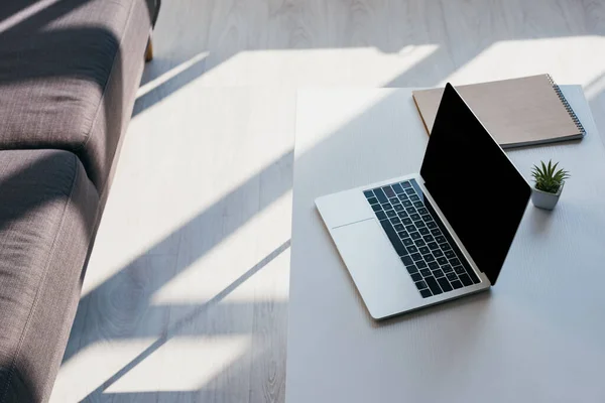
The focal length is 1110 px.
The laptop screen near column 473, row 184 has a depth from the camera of 1.9 m.
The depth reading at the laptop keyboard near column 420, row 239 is 1.9 m.
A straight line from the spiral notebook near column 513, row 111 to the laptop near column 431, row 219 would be 0.3 m long.
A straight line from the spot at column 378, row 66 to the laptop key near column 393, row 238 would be 1.2 m long.
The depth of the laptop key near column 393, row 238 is 2.0 m.
